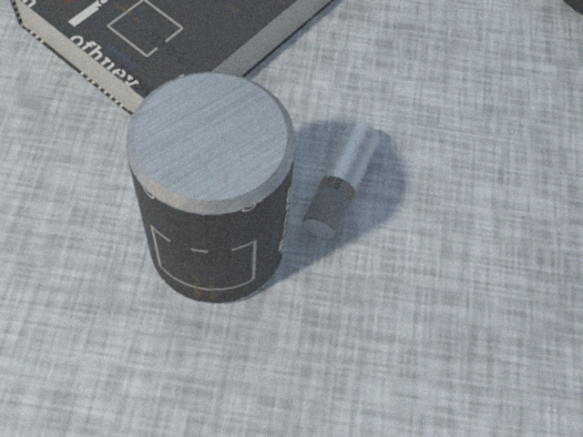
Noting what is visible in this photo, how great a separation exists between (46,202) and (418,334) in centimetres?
22.0

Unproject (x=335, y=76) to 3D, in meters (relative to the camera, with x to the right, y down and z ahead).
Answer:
(0.028, -0.091, 0.493)

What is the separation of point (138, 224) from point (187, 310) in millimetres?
60

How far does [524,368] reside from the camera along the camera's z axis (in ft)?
1.347

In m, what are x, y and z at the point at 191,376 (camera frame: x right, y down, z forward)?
(-0.051, 0.081, 0.398)

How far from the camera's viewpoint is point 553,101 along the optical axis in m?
0.494

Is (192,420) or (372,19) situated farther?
(372,19)

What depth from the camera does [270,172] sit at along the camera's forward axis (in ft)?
1.079

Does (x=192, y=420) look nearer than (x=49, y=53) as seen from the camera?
Yes

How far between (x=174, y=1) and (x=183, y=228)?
192 millimetres

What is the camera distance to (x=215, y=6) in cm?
47.1

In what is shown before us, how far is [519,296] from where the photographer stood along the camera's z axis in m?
0.430

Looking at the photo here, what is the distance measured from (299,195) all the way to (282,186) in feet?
0.374

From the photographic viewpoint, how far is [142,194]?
0.336m

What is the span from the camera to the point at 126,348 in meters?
0.403

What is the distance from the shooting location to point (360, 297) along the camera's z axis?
1.390 feet

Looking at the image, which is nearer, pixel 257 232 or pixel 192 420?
pixel 257 232
